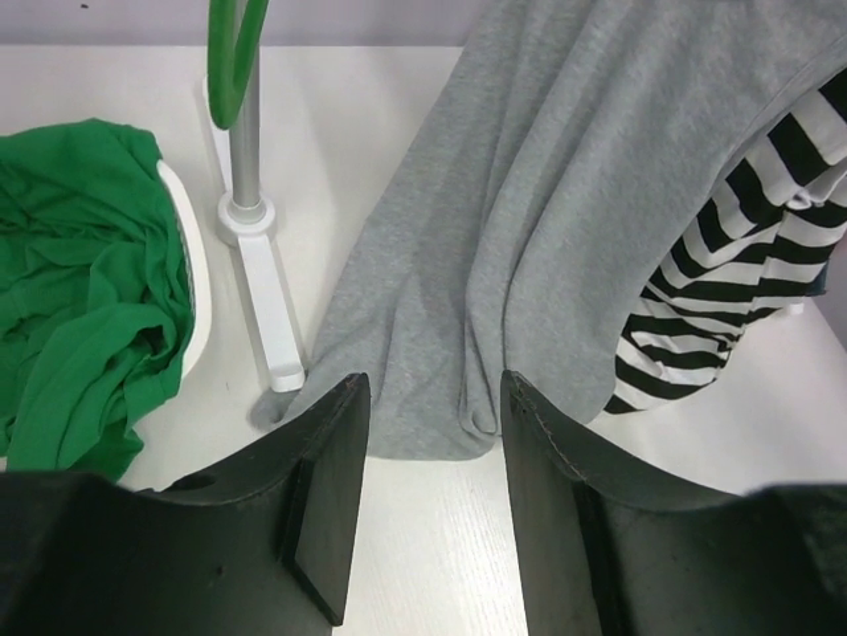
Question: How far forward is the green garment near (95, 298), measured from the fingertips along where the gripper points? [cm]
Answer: 17.4 centimeters

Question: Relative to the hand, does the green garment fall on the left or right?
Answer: Left

